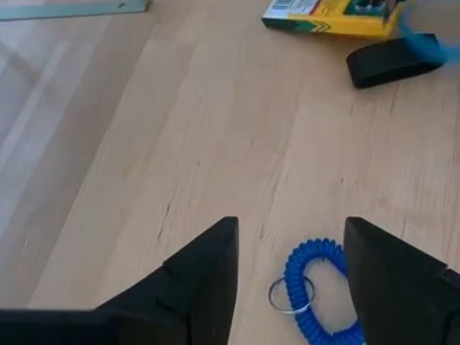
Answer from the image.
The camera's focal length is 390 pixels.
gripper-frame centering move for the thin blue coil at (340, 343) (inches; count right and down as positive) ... 1.2, 3.5
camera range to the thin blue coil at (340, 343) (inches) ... 7.4
